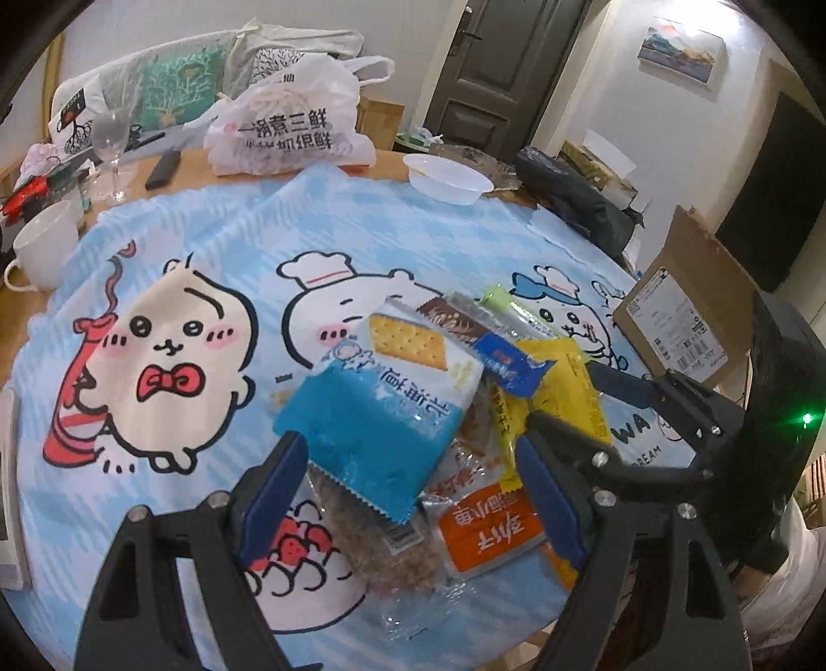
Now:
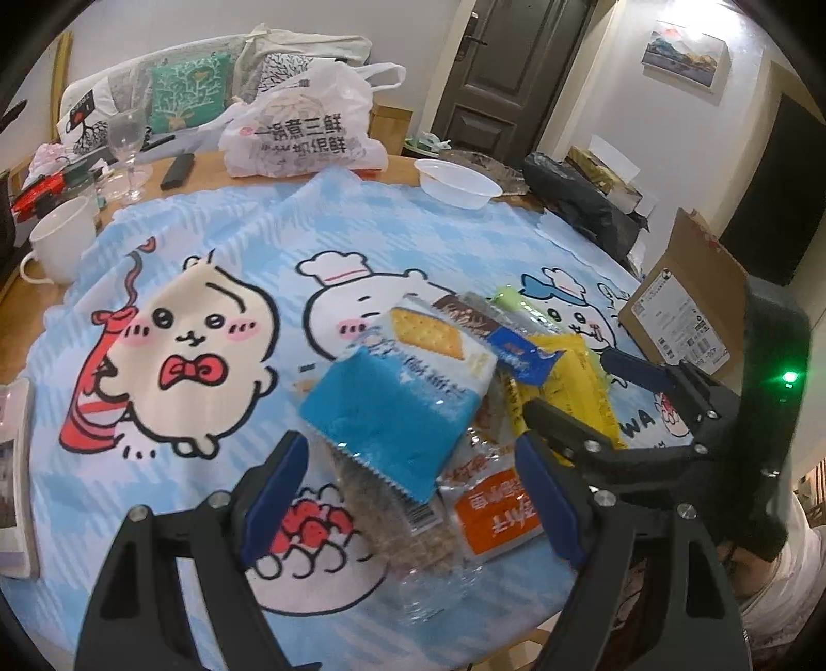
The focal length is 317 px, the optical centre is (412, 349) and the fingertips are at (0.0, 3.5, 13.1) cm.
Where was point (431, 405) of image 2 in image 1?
[409, 422]
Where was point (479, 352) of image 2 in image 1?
[464, 361]
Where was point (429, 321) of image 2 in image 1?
[410, 328]
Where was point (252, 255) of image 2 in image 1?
[232, 257]
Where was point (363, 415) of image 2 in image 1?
[338, 432]
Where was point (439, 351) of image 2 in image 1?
[420, 361]
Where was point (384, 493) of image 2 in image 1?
[362, 512]
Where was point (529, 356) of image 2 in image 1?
[519, 366]
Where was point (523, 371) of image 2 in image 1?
[512, 381]
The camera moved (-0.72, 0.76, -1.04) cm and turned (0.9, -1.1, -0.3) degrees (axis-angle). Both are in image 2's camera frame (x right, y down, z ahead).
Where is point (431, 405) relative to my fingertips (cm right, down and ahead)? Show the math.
Match in image 1: (409, 422)
Lens distortion: small
Corrected for the turn = (409, 422) rotated by (-0.9, 1.1, 0.3) degrees = (415, 427)
Shift in y = 427 − 405 = 22 px
Pixels from centre = 427 − 349 = 78 px
Depth = (focal length × move down − pixels from centre × move ahead) ÷ shift = (317 × 0.76 − 78 × (-1.04)) ÷ 22 = (240.92 − (-81.12)) ÷ 22 = 322.04 ÷ 22 = 14.6 cm
Right of the camera = (x − centre x) × depth ÷ focal length = (431 − 412) × 14.6 ÷ 317 = 0.9 cm
Down from the camera = (y − centre y) × depth ÷ focal length = (405 − 349) × 14.6 ÷ 317 = 2.6 cm
Offset = (right, down, depth) − fingertips = (0.9, 2.6, 14.6) − (0.0, 3.5, 13.1) = (0.9, -0.9, 1.5) cm
Would the fingertips close on that exact spot? no
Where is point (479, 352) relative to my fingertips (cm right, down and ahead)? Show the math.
Match in image 1: (464, 361)
Lens distortion: small
Corrected for the turn = (464, 361) rotated by (-0.9, 1.1, 0.3) degrees = (470, 366)
Shift in y = 366 − 352 = 14 px
Pixels from centre = 366 − 349 = 17 px
Depth = (focal length × move down − pixels from centre × move ahead) ÷ shift = (317 × 0.76 − 17 × (-1.04)) ÷ 14 = (240.92 − (-17.68)) ÷ 14 = 258.6 ÷ 14 = 18.5 cm
Right of the camera = (x − centre x) × depth ÷ focal length = (479 − 412) × 18.5 ÷ 317 = 3.9 cm
Down from the camera = (y − centre y) × depth ÷ focal length = (352 − 349) × 18.5 ÷ 317 = 0.2 cm
Offset = (right, down, depth) − fingertips = (3.9, 0.2, 18.5) − (0.0, 3.5, 13.1) = (3.9, -3.3, 5.4) cm
Would the fingertips close on that exact spot? no
